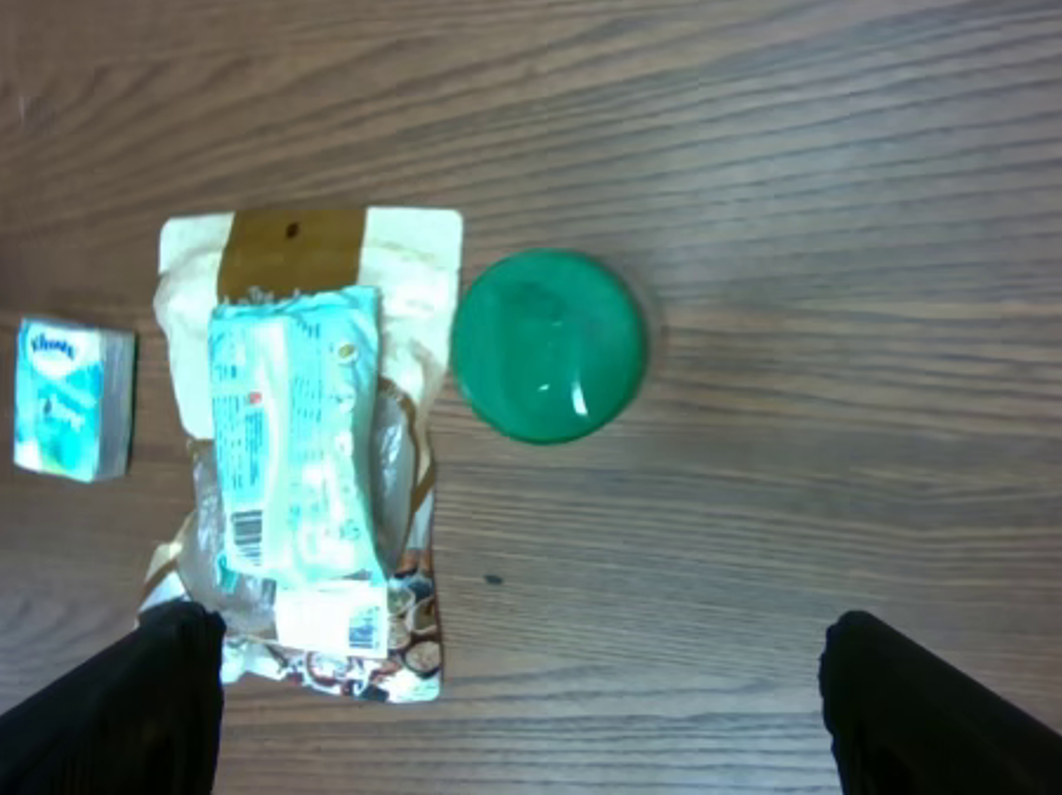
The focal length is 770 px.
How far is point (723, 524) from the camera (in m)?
0.326
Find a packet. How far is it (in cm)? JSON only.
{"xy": [272, 253], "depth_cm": 35.1}
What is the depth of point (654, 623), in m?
0.337
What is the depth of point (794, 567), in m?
0.321
